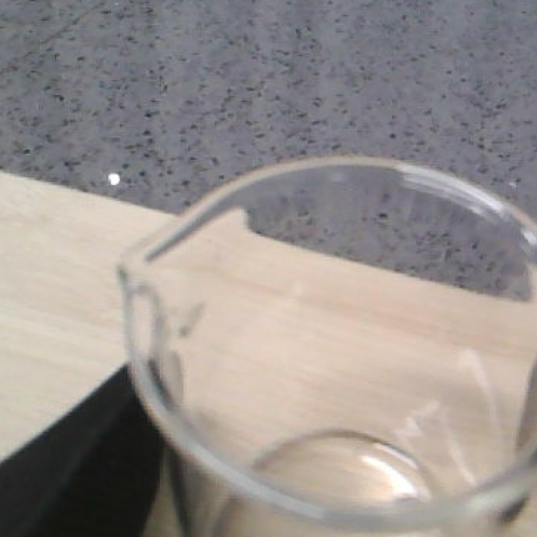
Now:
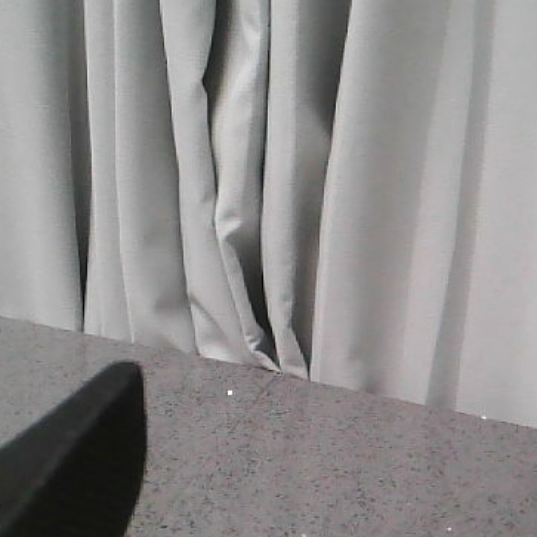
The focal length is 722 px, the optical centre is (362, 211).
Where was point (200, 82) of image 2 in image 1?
out of view
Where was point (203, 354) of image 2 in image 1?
out of view
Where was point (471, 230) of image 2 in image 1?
out of view
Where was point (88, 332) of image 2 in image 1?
out of view
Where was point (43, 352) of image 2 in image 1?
out of view
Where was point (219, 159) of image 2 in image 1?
out of view
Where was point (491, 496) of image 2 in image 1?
out of view
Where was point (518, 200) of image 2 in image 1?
out of view
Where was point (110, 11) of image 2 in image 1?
out of view
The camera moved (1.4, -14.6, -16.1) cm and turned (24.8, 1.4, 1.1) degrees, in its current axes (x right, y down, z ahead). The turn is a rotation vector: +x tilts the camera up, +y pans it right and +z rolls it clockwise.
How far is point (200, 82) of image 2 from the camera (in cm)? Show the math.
In image 1: out of view, so can't triangulate
Depth: about 59.1 cm
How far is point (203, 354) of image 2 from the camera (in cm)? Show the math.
In image 1: out of view, so can't triangulate
Depth: about 68.3 cm
